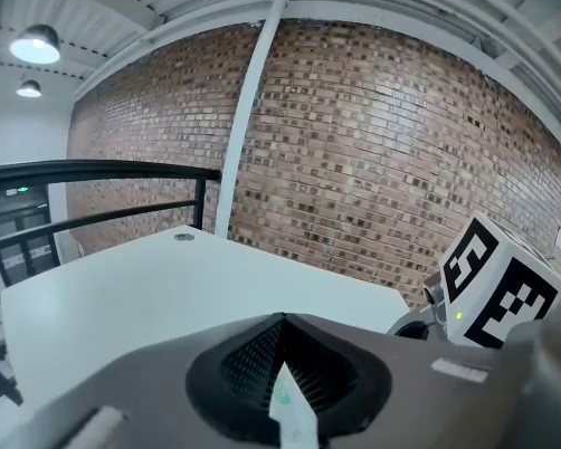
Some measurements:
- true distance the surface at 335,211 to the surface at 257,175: 0.59 metres
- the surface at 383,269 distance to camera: 1.05 metres
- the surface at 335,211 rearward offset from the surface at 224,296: 0.76 metres
